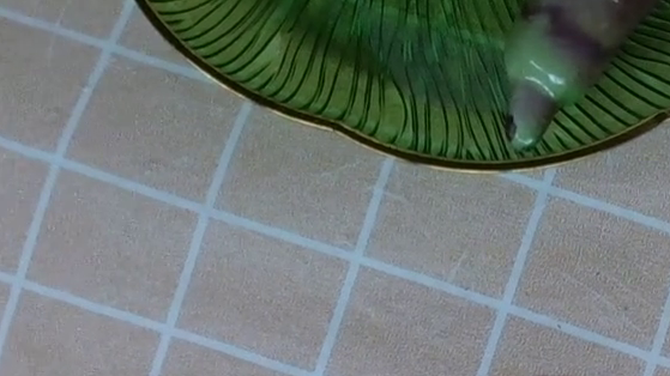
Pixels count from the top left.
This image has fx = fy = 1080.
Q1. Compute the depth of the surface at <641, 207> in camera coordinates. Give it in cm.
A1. Roughly 33.1 cm from the viewpoint.

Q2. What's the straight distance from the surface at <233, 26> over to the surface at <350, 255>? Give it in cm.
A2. Roughly 7.9 cm.

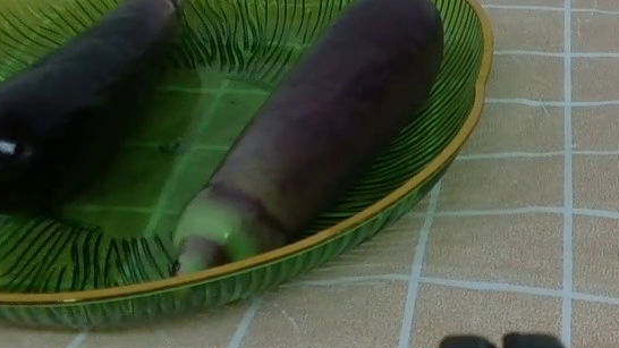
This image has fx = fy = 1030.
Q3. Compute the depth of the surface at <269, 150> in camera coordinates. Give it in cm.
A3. Roughly 34.1 cm from the viewpoint.

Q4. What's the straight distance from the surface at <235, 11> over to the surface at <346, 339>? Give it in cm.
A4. Roughly 19.9 cm.

